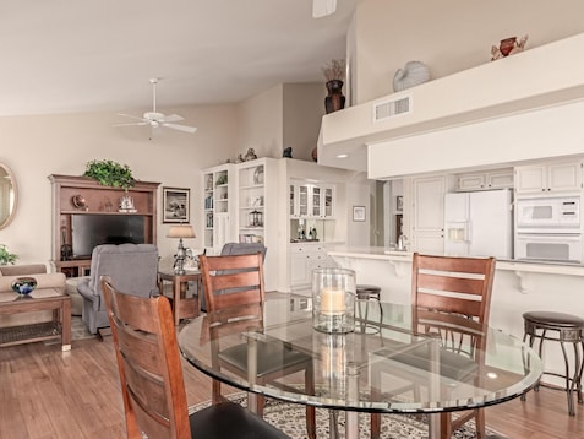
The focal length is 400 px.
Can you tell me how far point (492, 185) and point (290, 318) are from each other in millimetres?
4571

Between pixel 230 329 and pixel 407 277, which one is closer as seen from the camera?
pixel 230 329

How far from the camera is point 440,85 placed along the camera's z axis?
3266 millimetres

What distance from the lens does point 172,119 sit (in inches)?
210

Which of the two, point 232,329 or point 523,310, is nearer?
point 232,329

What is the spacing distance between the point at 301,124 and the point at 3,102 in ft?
15.4

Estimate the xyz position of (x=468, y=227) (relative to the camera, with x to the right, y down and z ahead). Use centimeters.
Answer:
(237, 11, 572)

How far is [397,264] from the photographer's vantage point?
4014 mm

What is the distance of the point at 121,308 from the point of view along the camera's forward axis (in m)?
1.13

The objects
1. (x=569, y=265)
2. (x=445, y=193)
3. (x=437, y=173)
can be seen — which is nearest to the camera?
(x=569, y=265)

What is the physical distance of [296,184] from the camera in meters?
7.22

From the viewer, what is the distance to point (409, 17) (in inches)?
155

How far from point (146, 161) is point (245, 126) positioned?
2.12m

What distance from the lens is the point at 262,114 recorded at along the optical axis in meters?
7.73

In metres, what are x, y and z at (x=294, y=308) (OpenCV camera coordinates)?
(0.01, 0.53, 2.42)

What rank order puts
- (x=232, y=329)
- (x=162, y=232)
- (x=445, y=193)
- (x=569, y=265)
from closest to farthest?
(x=232, y=329) < (x=569, y=265) < (x=445, y=193) < (x=162, y=232)

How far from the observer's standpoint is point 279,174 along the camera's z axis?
706 centimetres

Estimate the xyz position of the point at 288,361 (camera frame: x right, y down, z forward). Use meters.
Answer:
(-0.02, 0.51, 1.46)

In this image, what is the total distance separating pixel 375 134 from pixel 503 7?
134 cm

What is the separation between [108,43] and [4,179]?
3.40 metres

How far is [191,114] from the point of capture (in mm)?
7809

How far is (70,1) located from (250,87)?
14.7ft

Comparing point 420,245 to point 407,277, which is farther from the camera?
point 420,245
